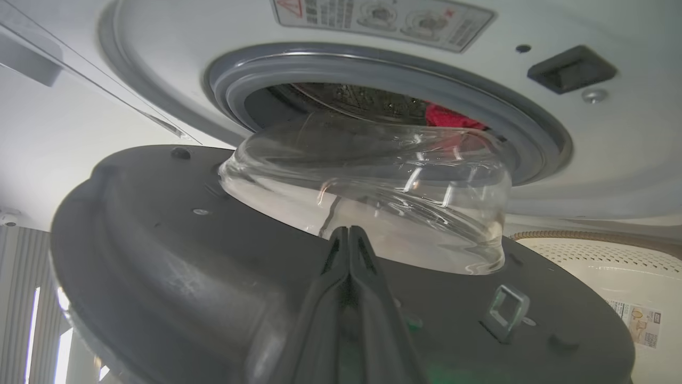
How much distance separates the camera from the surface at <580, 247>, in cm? The distance from the camera to the surface at <580, 247> is 40.9cm.
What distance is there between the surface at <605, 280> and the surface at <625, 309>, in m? A straight line from the surface at <605, 280> to the surface at <625, 309> would be 0.049m long.
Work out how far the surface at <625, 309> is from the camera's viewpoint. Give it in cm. Seen from the camera, the surface at <625, 309> lies at a depth of 37.3cm.
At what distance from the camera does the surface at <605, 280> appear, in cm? The surface at <605, 280> is at a depth of 40.9cm.
